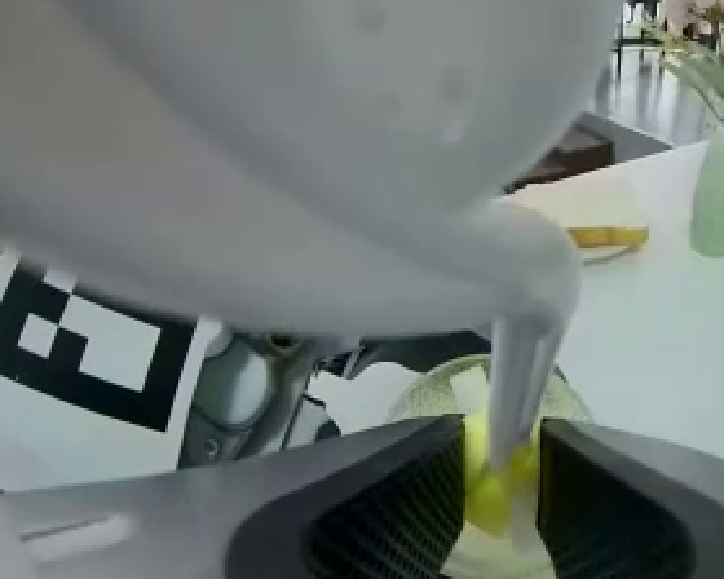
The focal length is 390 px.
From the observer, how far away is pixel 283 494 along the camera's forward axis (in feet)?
0.253

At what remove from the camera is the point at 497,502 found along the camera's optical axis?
0.105m

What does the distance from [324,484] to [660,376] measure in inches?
9.72

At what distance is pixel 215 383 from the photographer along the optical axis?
5.12 inches

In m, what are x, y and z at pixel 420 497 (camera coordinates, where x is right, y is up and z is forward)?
(0.012, -0.052, 0.094)

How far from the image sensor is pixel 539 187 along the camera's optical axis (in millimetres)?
397

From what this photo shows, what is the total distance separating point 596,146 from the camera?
175.2 centimetres

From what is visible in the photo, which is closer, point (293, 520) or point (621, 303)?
point (293, 520)

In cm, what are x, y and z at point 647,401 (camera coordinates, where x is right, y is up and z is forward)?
(17.7, -8.1, 20.4)

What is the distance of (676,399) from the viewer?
0.197 meters

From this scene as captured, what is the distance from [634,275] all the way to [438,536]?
298mm

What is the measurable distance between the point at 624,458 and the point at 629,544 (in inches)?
0.72

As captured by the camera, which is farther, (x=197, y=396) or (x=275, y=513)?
(x=197, y=396)

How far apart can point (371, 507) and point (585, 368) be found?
8.78 inches

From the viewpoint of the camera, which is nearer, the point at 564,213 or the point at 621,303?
the point at 621,303

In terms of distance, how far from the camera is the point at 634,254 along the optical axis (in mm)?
306

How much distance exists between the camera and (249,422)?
0.129 m

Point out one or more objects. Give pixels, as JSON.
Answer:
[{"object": "thin white handle", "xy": [518, 339]}]
